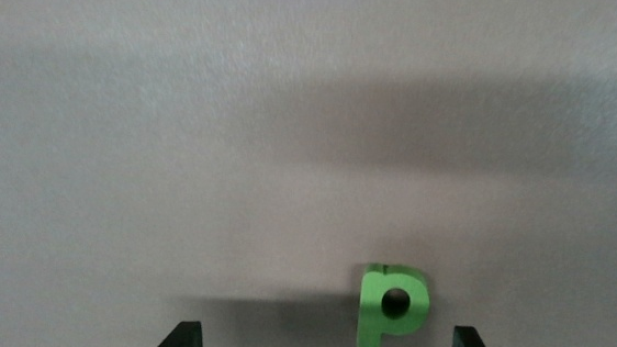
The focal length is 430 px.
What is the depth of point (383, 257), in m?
0.151
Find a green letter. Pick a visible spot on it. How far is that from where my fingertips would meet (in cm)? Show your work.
Where the fingertips would meet: at (328, 345), depth ≈ 16.4 cm
Green letter: at (393, 305), depth ≈ 15.4 cm
Ahead = object depth - fingertip depth = 15.4 - 16.4 = -1.0 cm
Right of the fingertips ≈ 2.4 cm
Down from the fingertips ≈ -1.9 cm
Distance = √(ahead² + right² + down²) = √((-1.0)² + 2.4² + (-1.9)²) = 3.2 cm
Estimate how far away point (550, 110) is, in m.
0.138
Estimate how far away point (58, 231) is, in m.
0.153
